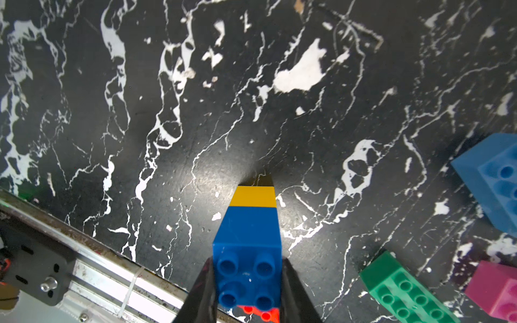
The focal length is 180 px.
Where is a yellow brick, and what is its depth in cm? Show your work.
Location: (253, 197)
Opposite edges: (233, 195), (275, 197)
Span in the image = sqrt((275 - 233)^2 + (197 - 195)^2) = 42 px
Physical span ≈ 3.0 cm
Depth = focal length * physical span / span in the image = 180 * 3.0 / 42 = 12.9 cm
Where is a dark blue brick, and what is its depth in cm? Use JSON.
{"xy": [247, 257], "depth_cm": 8.1}
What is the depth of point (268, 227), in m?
0.094
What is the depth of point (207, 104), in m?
0.145
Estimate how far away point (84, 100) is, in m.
0.155
